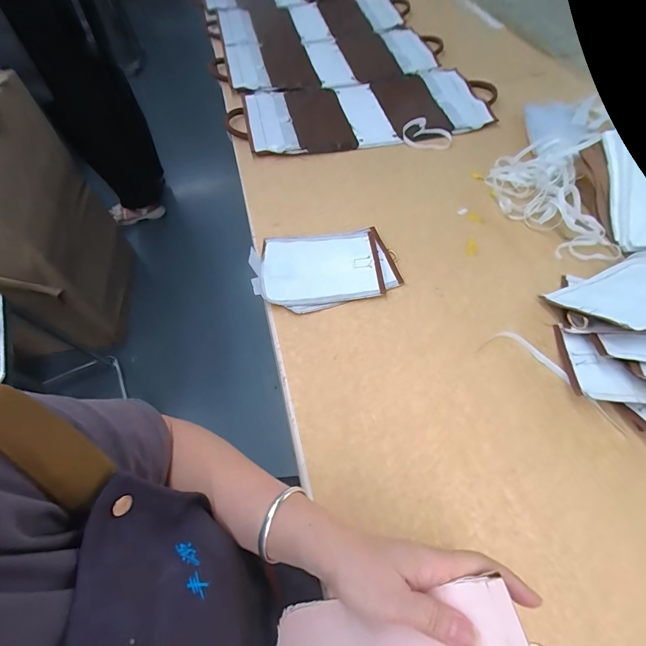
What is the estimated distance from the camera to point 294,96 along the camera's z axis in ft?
2.581

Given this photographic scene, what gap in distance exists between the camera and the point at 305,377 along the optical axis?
0.460 meters

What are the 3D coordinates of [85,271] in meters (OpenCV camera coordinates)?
(-0.954, -0.205, 1.434)

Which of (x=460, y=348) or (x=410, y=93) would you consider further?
(x=410, y=93)

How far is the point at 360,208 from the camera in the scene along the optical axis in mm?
618

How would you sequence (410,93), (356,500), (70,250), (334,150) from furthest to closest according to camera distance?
(70,250) → (410,93) → (334,150) → (356,500)

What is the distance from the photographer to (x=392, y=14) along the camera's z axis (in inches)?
38.09

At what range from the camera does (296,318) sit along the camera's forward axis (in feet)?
1.674

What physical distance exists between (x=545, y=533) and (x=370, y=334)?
0.290m

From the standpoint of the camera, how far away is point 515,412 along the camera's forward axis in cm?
43.7

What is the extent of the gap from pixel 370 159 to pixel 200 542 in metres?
0.668

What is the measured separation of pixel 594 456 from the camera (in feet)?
1.344

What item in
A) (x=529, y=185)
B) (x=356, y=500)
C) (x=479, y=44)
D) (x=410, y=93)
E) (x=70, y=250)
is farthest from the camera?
(x=70, y=250)

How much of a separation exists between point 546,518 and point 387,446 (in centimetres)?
17.7

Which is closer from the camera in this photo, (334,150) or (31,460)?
(31,460)

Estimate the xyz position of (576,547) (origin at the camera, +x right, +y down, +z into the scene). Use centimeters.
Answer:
(25.8, 22.8, 36.3)

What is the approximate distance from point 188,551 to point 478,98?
93.3cm

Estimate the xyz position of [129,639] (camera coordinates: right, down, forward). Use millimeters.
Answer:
(-97, 158, 179)

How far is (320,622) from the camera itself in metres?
0.280

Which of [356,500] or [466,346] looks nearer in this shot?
[356,500]

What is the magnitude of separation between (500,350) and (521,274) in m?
0.150

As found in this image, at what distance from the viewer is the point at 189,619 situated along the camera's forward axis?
214 mm

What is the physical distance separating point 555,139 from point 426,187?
0.240m
